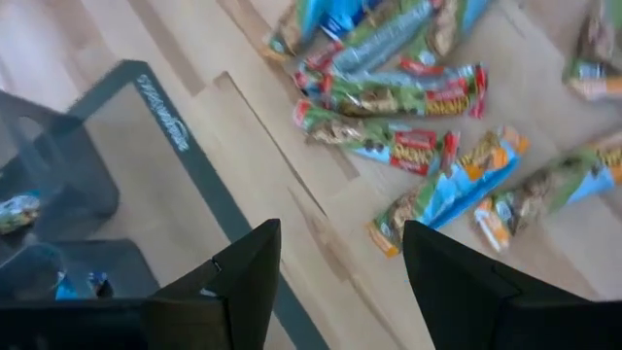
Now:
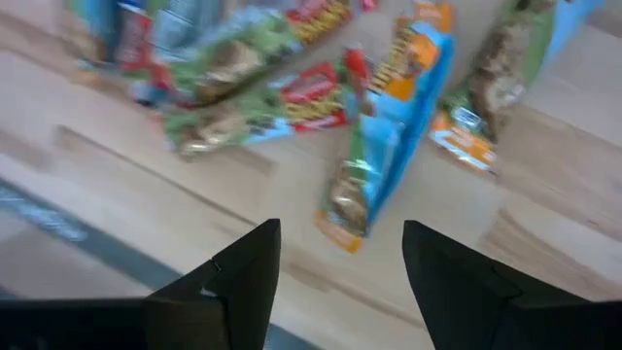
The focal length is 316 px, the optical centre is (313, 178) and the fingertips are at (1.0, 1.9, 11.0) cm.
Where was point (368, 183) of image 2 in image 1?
[422, 219]
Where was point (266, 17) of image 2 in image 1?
[413, 86]
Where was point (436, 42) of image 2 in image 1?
[509, 156]
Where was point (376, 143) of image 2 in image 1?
[439, 196]
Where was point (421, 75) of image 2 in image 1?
[488, 170]
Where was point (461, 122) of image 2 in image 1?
[498, 211]
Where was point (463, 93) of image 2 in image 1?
[508, 194]
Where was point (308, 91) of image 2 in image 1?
[413, 142]
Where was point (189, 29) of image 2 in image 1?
[356, 64]
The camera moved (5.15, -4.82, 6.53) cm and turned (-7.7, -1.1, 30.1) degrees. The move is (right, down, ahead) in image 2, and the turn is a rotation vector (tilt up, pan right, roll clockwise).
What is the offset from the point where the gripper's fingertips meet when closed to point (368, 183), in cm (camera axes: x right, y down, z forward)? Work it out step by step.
Same point in image 1: (422, 219)
Lens distortion: small
With the camera's turn undone = (422, 219) rotated by (7.7, 1.1, -30.1) degrees = (424, 116)
Disparity in y = 116 − 183 = -67 px
Pixels from centre = 116 − 178 = -62 px
Depth = (focal length × move down − pixels from centre × move ahead) ÷ disparity = (316 × (-4.82) − (-62) × 6.53) ÷ (-67) = (-1523.12 − (-404.86)) ÷ (-67) = -1118.26 ÷ (-67) = 16.7 cm
Right of the camera = (x − centre x) × depth ÷ focal length = (368 − 313) × 16.7 ÷ 316 = 2.9 cm
Down from the camera = (y − centre y) × depth ÷ focal length = (183 − 178) × 16.7 ÷ 316 = 0.3 cm
Offset = (right, down, depth) − fingertips = (2.9, 0.3, 16.7) − (1.0, 1.9, 11.0) = (1.9, -1.6, 5.7) cm
Between the fingers? no
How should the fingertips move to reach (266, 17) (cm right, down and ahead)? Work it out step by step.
Same point in image 1: (413, 86)
Lens distortion: small
With the camera's turn undone = (413, 86) rotated by (7.7, 1.1, -30.1) degrees = (351, -4)
Disparity in x = 351 − 266 = 85 px
Pixels from centre = 351 − 313 = 38 px
Depth = (focal length × move right − pixels from centre × move ahead) ÷ disparity = (316 × 5.15 − 38 × 6.53) ÷ 85 = (1627.4 − 248.14) ÷ 85 = 1379.26 ÷ 85 = 16.2 cm
Right of the camera = (x − centre x) × depth ÷ focal length = (266 − 313) × 16.2 ÷ 316 = -2.4 cm
Down from the camera = (y − centre y) × depth ÷ focal length = (17 − 178) × 16.2 ÷ 316 = -8.3 cm
Offset = (right, down, depth) − fingertips = (-2.4, -8.3, 16.2) − (1.0, 1.9, 11.0) = (-3.4, -10.2, 5.2) cm
Between the fingers? no
